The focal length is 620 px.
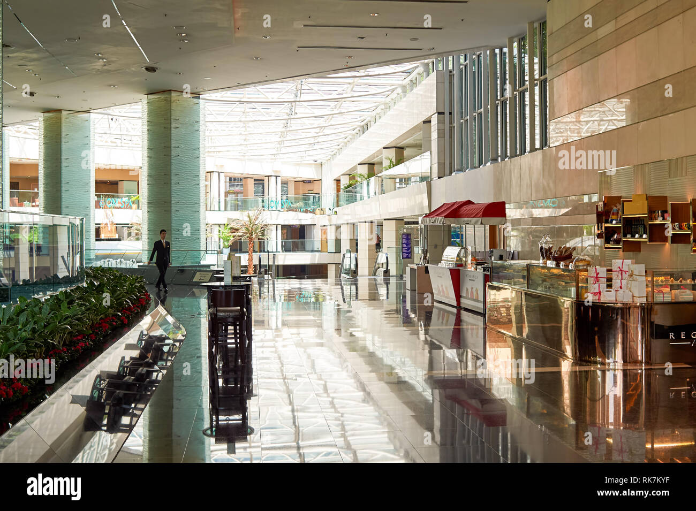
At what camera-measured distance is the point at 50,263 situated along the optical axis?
10602mm

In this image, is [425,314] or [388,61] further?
[388,61]

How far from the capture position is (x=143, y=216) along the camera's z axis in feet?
67.7

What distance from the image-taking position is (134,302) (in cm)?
1196

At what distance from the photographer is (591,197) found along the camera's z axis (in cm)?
1114

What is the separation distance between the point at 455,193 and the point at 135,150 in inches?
1271

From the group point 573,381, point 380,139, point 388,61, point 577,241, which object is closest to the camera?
point 573,381

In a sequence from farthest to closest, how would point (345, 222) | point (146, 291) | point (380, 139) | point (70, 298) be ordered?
point (345, 222), point (380, 139), point (146, 291), point (70, 298)

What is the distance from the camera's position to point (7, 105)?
2209 cm

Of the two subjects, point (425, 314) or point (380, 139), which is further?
point (380, 139)

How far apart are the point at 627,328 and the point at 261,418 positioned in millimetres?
4871

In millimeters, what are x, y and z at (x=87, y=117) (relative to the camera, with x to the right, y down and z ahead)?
(-9961, -5262, 23688)

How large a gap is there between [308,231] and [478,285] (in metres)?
38.4

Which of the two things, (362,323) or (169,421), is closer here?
(169,421)

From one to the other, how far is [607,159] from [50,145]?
65.6ft

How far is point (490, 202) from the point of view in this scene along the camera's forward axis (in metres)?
15.1

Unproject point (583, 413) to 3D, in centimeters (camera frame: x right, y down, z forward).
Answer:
(211, 141, 554)

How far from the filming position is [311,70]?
19406mm

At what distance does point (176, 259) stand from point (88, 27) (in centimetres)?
937

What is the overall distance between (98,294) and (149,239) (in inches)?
415

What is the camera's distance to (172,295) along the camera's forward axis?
17391 millimetres

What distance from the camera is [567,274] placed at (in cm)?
832

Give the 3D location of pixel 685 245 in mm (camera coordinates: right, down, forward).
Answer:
(4649, -133, 8531)
